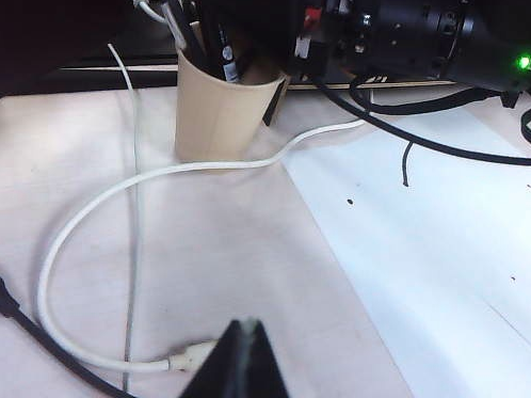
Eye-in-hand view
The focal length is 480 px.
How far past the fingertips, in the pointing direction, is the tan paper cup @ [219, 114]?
approx. 22.5 centimetres
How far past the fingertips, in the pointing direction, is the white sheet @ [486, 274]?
approx. 21.4 centimetres
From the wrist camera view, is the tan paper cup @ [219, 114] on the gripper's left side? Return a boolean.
true
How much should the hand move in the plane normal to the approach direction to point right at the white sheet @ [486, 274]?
right 15.3 centimetres / down 19.0 centimetres
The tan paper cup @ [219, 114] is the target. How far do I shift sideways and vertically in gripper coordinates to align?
left 4.4 centimetres / down 6.0 centimetres
